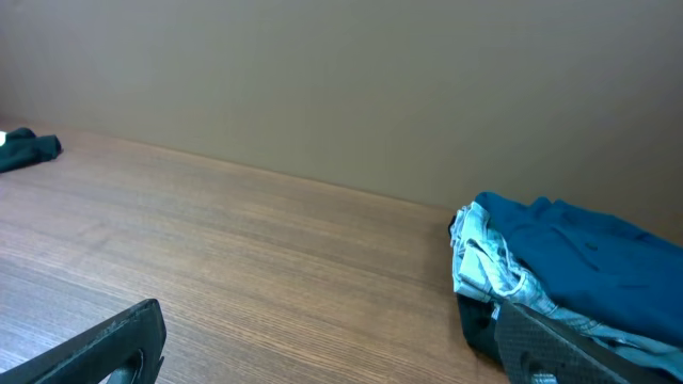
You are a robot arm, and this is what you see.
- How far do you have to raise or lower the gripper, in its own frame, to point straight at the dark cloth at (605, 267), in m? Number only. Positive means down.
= 0.13
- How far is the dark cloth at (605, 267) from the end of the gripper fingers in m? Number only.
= 0.35
